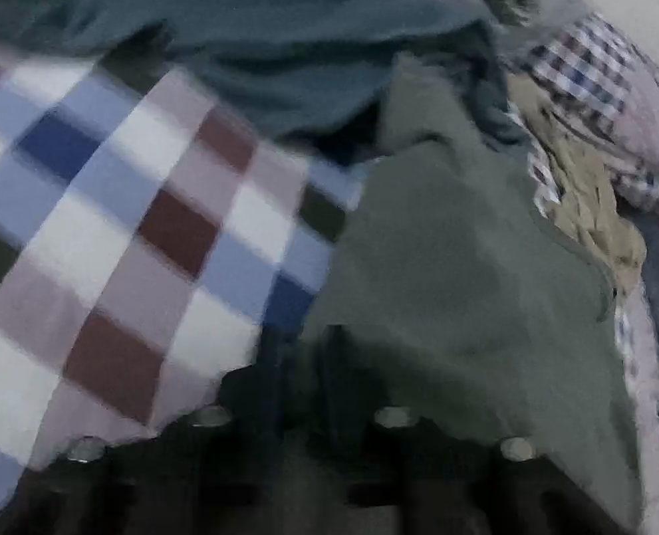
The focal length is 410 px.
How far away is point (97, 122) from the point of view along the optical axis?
11.4cm

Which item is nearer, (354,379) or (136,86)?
(354,379)

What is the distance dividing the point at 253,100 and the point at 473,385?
147 mm

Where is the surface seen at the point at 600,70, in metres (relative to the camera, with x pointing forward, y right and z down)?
(0.562, 0.510, -0.344)

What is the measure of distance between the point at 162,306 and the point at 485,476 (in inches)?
3.65

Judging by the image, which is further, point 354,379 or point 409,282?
point 409,282

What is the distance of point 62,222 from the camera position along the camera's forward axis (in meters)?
0.09

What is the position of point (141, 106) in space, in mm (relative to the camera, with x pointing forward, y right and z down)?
(129, -68, -58)

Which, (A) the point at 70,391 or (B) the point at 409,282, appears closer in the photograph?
(A) the point at 70,391

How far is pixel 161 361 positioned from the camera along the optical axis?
0.10 meters

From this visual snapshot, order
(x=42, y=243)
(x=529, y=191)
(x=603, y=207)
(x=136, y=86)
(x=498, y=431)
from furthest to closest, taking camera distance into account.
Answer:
(x=603, y=207), (x=529, y=191), (x=498, y=431), (x=136, y=86), (x=42, y=243)

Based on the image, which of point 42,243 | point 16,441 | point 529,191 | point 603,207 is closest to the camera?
point 16,441

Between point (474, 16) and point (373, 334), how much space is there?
0.709 feet

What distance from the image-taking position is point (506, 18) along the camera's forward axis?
1.306 ft

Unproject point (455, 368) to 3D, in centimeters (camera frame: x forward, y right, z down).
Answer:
(15.0, 4.9, 3.9)

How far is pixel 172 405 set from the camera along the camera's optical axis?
0.313ft

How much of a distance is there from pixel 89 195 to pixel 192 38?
8.2cm

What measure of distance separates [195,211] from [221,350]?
0.152ft

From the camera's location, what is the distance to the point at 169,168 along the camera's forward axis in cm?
12.7

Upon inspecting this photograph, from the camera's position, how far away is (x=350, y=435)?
3.43 inches

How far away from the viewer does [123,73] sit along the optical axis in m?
0.13

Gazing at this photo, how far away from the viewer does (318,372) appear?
113mm

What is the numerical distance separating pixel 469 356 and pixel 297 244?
84 mm
